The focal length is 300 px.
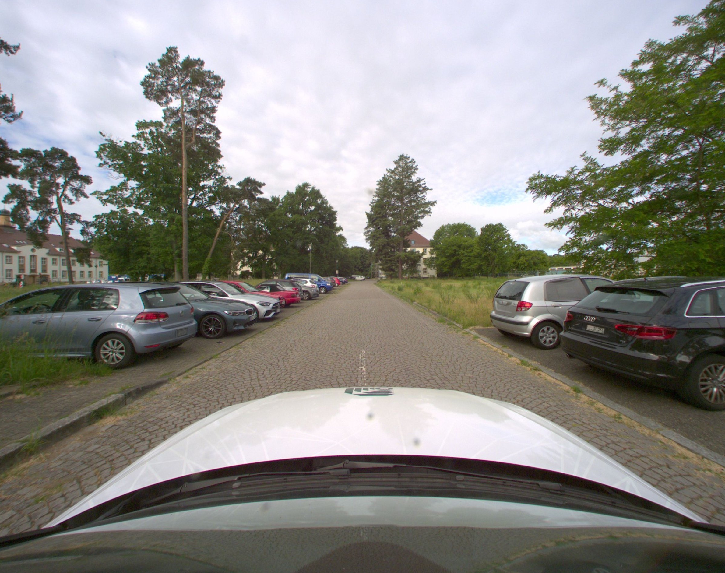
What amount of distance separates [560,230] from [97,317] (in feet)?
36.8

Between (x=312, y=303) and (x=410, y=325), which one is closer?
(x=410, y=325)

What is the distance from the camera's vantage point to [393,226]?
7258 centimetres

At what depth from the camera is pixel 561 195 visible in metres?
9.63

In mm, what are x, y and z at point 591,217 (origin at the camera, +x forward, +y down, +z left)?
(9211, -2148, -7225)

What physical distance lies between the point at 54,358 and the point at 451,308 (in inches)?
438

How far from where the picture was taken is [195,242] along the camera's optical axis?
48398mm

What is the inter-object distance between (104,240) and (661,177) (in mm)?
88908

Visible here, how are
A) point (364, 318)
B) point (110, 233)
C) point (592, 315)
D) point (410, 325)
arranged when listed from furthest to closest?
point (110, 233), point (364, 318), point (410, 325), point (592, 315)

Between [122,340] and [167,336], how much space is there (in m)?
0.66

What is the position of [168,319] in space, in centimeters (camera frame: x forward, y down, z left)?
(570, 62, 371)

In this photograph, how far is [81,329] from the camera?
503cm

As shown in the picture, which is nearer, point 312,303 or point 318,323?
point 318,323

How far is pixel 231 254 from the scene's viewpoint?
173 feet

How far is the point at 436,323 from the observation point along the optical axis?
31.7 ft

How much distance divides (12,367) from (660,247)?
12508 mm

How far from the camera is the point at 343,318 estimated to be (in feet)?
35.3

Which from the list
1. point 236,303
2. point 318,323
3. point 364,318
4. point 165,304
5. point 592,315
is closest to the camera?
point 592,315

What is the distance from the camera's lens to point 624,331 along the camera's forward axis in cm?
364

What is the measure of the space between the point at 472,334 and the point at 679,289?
470 centimetres

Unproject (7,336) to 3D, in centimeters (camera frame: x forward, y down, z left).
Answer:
(449, 73, 532)

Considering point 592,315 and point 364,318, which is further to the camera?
point 364,318

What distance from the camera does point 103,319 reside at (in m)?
5.18
